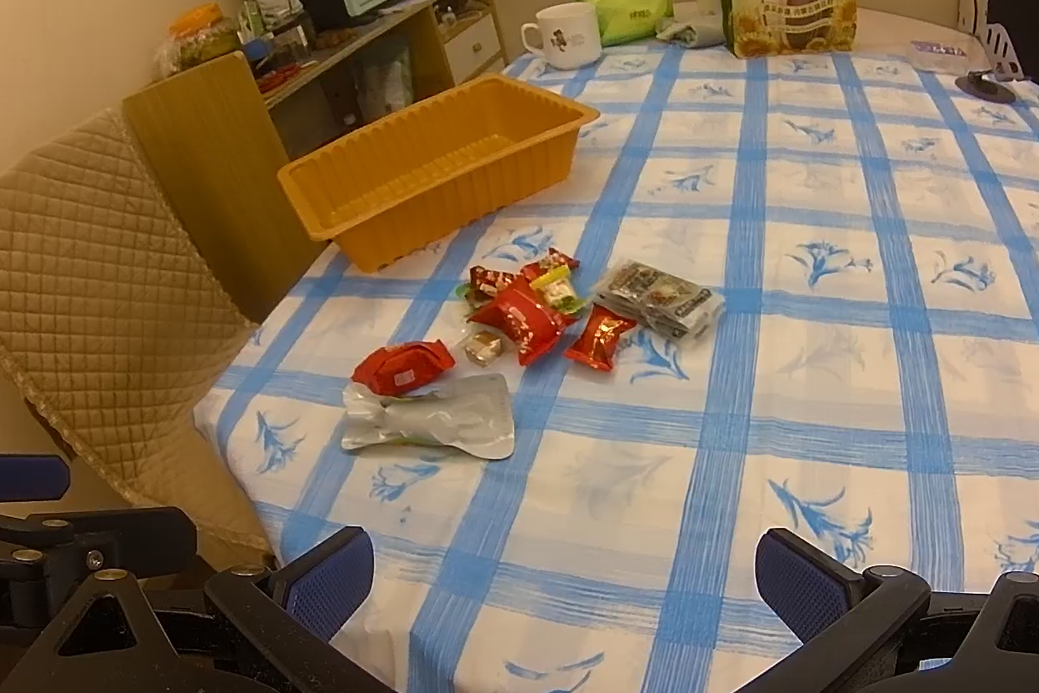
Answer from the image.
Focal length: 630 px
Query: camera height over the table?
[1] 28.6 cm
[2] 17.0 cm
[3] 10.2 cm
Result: [1] 28.6 cm
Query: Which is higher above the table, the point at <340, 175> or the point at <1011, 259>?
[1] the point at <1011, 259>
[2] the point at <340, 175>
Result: [2] the point at <340, 175>
